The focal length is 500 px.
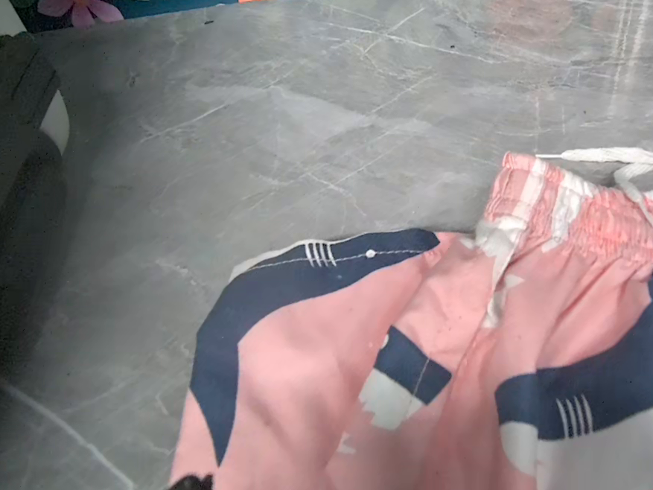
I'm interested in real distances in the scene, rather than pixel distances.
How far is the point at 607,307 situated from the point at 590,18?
0.791 feet

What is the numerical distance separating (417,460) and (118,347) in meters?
0.137

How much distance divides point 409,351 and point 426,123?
0.154 meters

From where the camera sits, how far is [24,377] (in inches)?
9.25

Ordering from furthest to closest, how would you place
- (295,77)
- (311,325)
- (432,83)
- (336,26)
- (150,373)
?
(336,26)
(295,77)
(432,83)
(150,373)
(311,325)

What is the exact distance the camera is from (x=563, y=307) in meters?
0.159

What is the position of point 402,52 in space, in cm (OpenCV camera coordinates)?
(5.2, -12.0, 32.6)

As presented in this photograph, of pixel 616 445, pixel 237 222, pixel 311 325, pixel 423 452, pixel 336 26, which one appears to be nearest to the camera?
pixel 616 445

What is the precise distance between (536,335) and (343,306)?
0.068 meters

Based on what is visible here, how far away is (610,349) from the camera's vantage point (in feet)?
0.482

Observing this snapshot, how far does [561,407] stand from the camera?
0.144 metres

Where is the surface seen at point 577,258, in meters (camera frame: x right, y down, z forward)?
(0.090, 0.005, 0.165)

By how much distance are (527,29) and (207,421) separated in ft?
0.956

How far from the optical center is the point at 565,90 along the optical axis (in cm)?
27.0

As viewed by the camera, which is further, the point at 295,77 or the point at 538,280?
the point at 295,77

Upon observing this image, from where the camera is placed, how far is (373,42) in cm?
34.0

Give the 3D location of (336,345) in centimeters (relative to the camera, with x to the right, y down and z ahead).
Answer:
(0.6, 3.2, 17.8)

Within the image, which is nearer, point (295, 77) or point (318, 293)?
point (318, 293)

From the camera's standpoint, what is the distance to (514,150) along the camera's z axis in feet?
0.822

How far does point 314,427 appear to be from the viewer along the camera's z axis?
0.552 feet

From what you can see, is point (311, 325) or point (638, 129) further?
point (638, 129)

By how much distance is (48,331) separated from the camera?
24.7 centimetres

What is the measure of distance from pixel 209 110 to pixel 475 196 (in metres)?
0.174
